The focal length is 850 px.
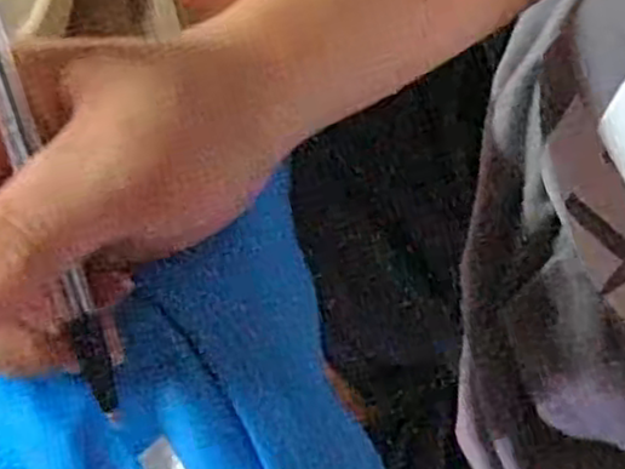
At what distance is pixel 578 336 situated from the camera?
0.392 meters

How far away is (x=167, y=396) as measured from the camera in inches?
9.03

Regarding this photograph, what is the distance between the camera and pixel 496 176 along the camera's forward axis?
43.3cm

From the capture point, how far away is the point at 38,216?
16.7cm

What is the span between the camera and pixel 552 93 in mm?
368

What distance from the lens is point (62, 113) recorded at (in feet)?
0.596

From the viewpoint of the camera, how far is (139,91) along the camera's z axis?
188 millimetres

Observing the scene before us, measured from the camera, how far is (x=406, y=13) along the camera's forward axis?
256 mm

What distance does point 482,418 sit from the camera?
41.6 centimetres
